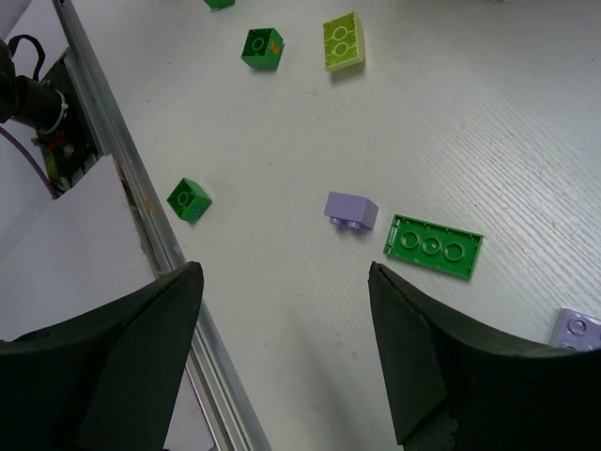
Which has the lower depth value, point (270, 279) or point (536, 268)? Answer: Point (536, 268)
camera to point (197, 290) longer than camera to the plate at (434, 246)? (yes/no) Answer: No
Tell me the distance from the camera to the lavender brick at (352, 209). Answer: 27.5 cm
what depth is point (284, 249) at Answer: 33.2 cm
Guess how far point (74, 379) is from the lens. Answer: 6.6 cm
